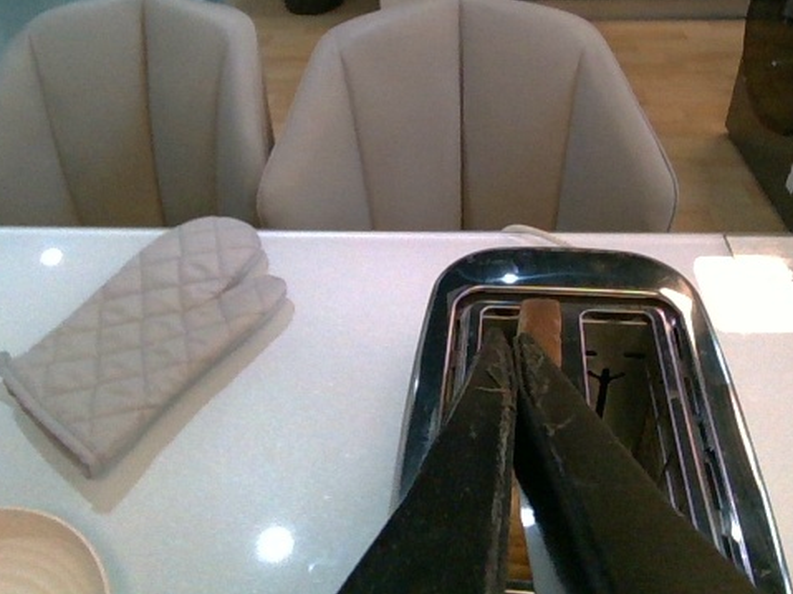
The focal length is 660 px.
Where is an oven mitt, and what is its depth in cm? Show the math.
Location: (197, 290)
Endpoints: (37, 420), (249, 226)
Size in the image = √((249 − 37)² + (420 − 226)²) = 287 px
Actual size ≈ 25.9 cm
Distance = focal length × actual size ÷ size in the image = 660 × 25.9 ÷ 287 = 59.6 cm
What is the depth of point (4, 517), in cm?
42.8
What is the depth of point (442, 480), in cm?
6.8
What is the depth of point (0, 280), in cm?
66.4
